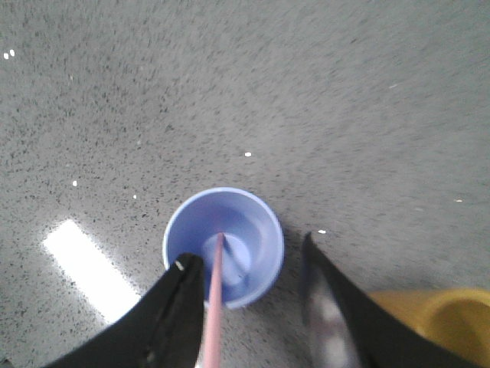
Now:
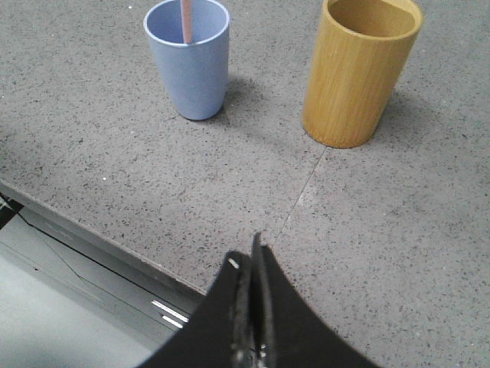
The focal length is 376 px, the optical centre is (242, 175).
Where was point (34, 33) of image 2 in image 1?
[48, 68]
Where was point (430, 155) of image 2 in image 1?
out of view
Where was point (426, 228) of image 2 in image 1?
out of view
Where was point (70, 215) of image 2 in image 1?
out of view
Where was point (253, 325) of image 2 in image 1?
on the gripper
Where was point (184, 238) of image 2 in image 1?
out of view
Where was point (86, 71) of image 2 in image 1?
[100, 160]
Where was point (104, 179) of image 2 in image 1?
hidden
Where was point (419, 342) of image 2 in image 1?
out of view
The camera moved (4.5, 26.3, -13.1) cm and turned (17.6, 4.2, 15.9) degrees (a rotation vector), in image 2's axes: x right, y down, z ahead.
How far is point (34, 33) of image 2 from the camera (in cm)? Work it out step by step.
Match in image 1: (48, 68)
Lens distortion: small
Without the rotation = (48, 68) rotated by (-17.6, -4.2, -15.9) degrees = (9, 245)
Disparity in y = 245 - 33 = 212 px
Pixels from centre = 245 - 175 = 70 px
Depth = (focal length * move down - pixels from centre * move ahead) / disparity = (376 * 26.3 - 70 * (-13.1)) / 212 = (9888.8 - (-917)) / 212 = 10805.8 / 212 = 51.0 cm
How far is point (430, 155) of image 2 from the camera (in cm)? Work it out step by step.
Match in image 1: out of view, so can't triangulate
Depth ~ 39.0 cm
